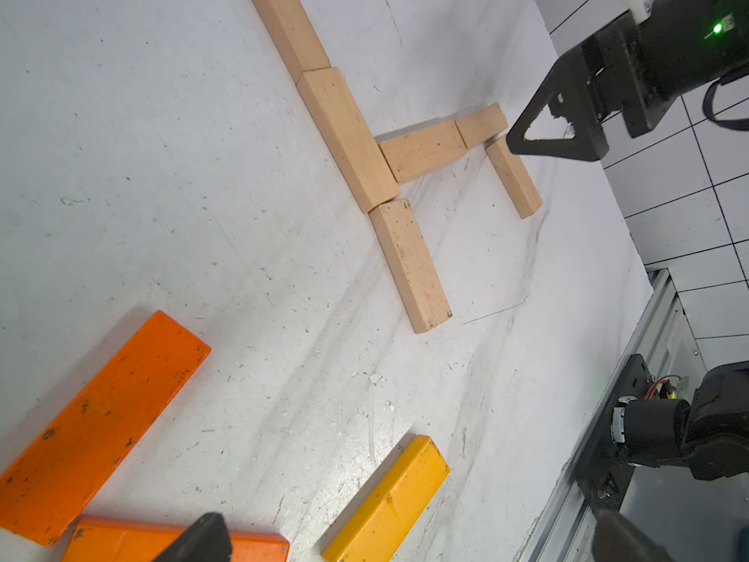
The left-right offset of the pale wooden block near (393,219) with respect to the end effector is 0.6 centimetres left.
With respect to the gripper tips, the lateral displacement of the orange block near (34,500) is 13.5 centimetres left.
The remaining forward travel before the fingers are even with the yellow block near (359,553) is 6.8 centimetres.
